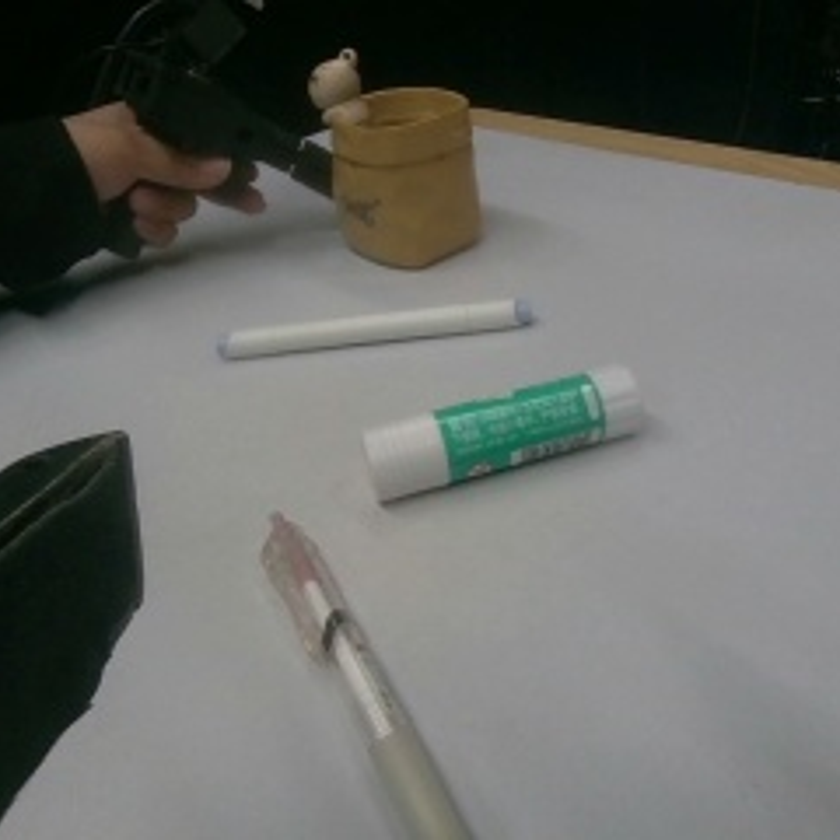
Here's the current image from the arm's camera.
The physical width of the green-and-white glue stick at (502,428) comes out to 2.2 centimeters.
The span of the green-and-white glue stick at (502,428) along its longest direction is 9.5 centimeters.
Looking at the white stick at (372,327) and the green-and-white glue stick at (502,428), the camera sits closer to the green-and-white glue stick.
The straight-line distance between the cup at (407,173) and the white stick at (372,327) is 9.2 centimeters.
